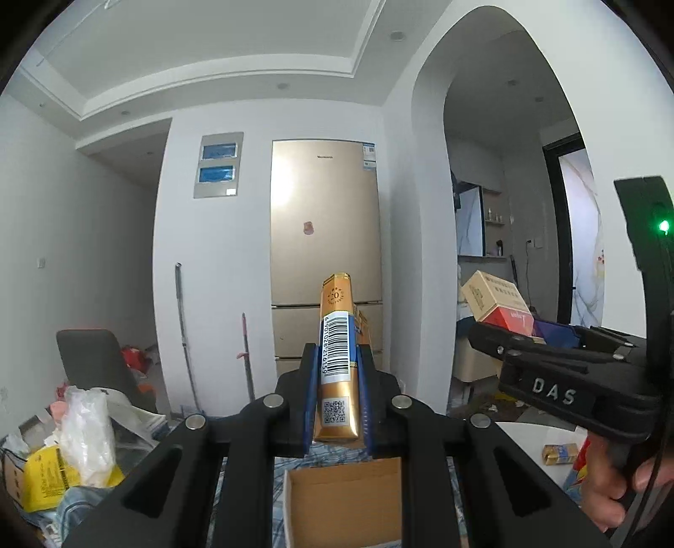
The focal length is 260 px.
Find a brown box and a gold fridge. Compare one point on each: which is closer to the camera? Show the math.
Brown box: at (341, 506), depth: about 30.4 cm
Gold fridge: at (324, 237), depth: about 117.7 cm
Comparison: 30.4 < 117.7
Closer: brown box
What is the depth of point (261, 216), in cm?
160.9
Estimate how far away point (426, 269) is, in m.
1.352
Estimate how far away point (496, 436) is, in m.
0.055
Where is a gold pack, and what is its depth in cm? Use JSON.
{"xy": [337, 363], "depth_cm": 10.2}
